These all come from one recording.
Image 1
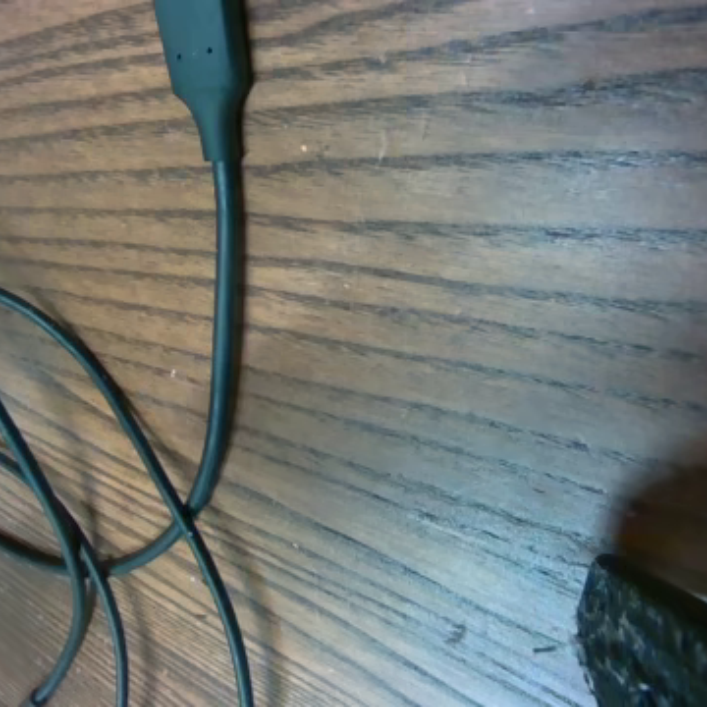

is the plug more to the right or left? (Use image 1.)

left

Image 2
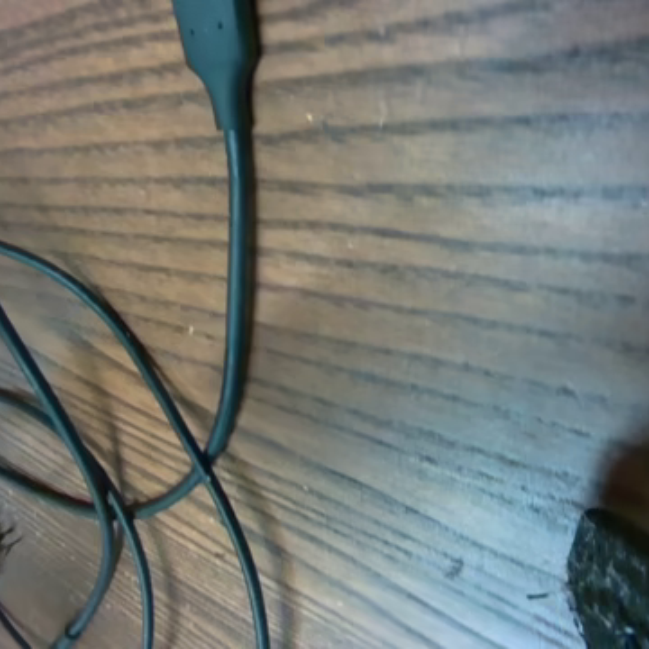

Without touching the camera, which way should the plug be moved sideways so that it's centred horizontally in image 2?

right

